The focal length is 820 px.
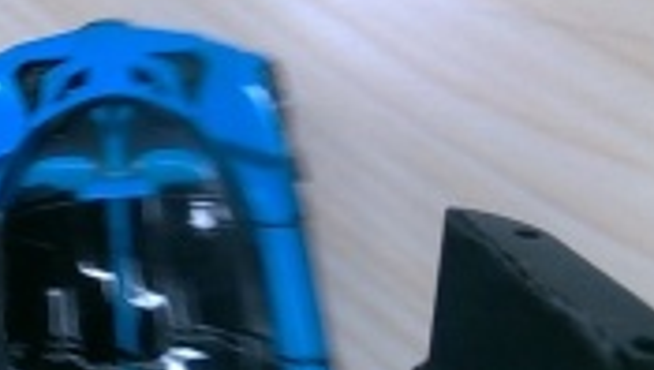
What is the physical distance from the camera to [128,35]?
0.17 meters

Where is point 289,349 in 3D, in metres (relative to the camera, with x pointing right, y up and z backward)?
(-0.006, -0.024, -0.119)

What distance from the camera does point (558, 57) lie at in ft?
0.68

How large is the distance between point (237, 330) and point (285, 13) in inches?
4.37

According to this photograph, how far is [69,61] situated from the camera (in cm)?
15.5

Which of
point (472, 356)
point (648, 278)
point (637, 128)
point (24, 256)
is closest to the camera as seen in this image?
point (472, 356)

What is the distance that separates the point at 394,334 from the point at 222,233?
44 mm

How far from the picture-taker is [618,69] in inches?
8.17

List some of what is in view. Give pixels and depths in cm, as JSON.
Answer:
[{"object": "car", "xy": [121, 143], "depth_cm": 13.7}]

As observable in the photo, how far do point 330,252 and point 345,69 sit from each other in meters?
0.05

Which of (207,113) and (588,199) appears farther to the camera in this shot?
(588,199)

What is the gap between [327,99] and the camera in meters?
0.19

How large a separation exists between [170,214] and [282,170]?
25 millimetres

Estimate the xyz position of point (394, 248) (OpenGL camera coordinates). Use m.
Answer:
(0.012, -0.013, -0.166)

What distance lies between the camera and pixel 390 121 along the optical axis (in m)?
0.19

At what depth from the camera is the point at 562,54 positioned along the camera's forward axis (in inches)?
8.23

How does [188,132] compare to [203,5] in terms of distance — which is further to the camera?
[203,5]

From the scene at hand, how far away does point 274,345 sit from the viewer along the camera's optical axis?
0.12m
